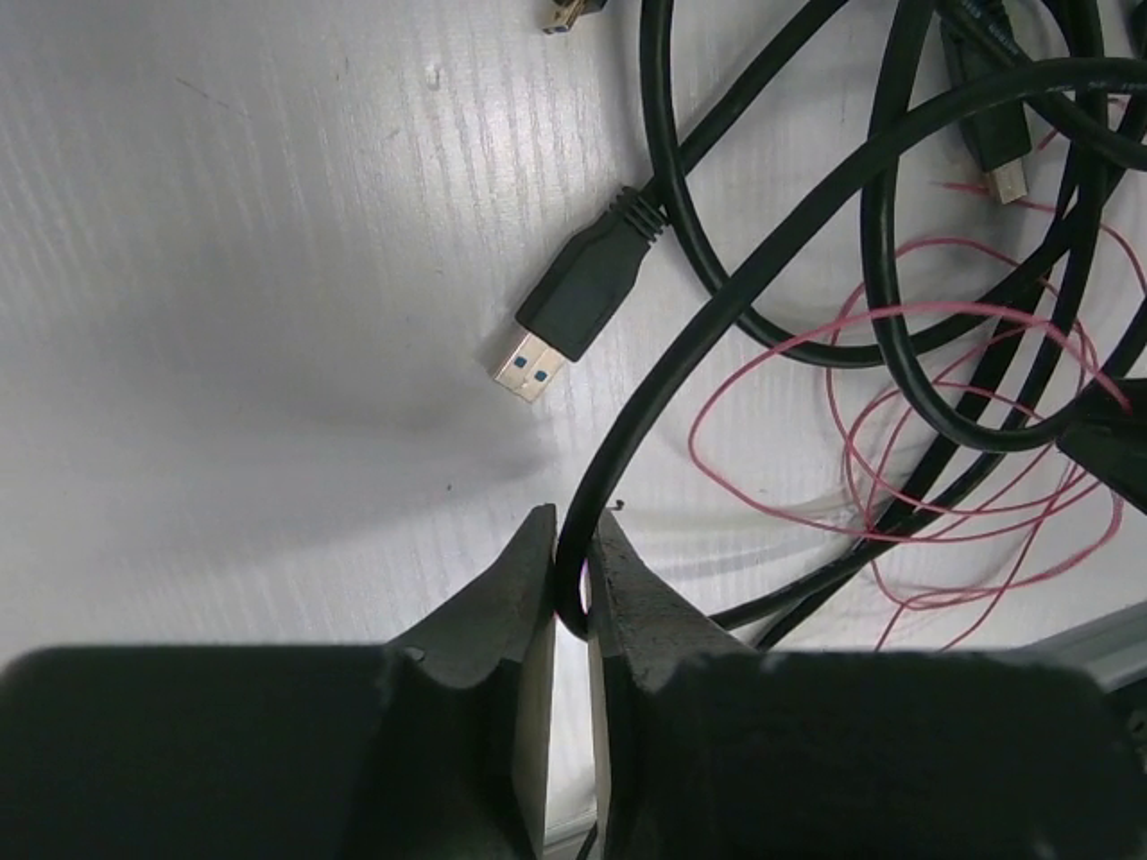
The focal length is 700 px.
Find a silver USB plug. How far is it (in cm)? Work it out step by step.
Pixel: (531, 366)
Endpoints: (513, 391), (546, 344)
Span in pixels = √((546 − 513)² + (391 − 344)²) = 57 px
Physical span ≈ 1.3 cm
Depth = focal length × physical span ÷ span in pixels = 700 × 1.3 ÷ 57 = 16.0 cm
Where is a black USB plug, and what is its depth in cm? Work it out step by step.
Pixel: (583, 287)
Endpoints: (510, 389), (646, 201)
Span in pixels = √((646 − 510)² + (389 − 201)²) = 232 px
Physical span ≈ 4.9 cm
Depth = focal length × physical span ÷ span in pixels = 700 × 4.9 ÷ 232 = 14.8 cm
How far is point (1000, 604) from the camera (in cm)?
24.8
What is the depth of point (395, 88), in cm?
12.6
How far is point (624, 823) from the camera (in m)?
0.07
